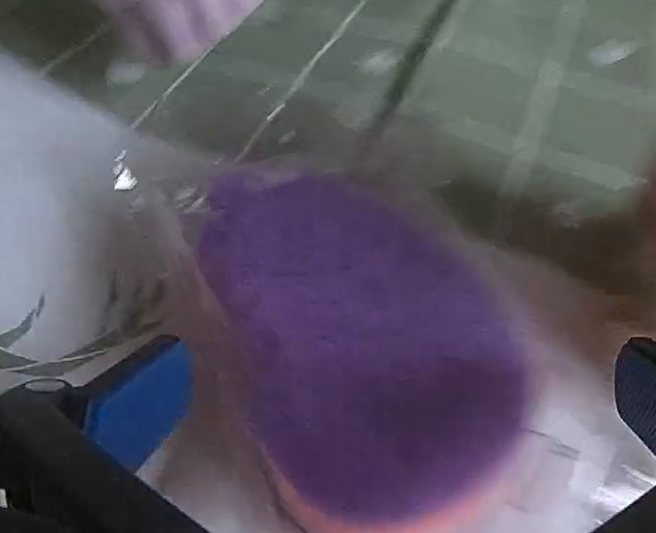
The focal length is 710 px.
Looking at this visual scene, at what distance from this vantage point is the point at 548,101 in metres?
0.271

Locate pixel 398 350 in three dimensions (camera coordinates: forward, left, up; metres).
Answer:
(0.168, -0.016, -0.020)

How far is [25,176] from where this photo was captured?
0.806 ft

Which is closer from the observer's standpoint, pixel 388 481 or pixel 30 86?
pixel 388 481

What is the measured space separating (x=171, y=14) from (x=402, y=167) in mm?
95

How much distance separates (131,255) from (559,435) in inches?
5.56

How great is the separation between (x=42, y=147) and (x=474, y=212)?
0.160m

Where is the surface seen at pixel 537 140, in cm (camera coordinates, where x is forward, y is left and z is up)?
(25.7, -7.7, 4.6)

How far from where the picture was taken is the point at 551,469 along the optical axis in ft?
0.607

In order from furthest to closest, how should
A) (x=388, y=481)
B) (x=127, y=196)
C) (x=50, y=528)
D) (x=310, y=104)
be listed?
(x=310, y=104), (x=127, y=196), (x=388, y=481), (x=50, y=528)

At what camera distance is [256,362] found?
0.548 feet

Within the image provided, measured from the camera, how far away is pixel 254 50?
29.3 centimetres

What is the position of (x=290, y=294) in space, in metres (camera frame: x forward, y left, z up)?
(0.178, 0.009, -0.007)

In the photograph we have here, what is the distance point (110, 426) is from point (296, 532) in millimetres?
87

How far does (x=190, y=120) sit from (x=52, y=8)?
0.367 ft

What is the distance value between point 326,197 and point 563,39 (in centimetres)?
16.4

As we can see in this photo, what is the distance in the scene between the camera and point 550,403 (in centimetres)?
19.7

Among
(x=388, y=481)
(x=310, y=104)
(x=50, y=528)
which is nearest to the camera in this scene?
(x=50, y=528)

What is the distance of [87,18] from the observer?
0.305m

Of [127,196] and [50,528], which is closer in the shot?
[50,528]

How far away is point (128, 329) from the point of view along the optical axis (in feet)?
0.688

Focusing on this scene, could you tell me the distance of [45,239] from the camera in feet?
0.752
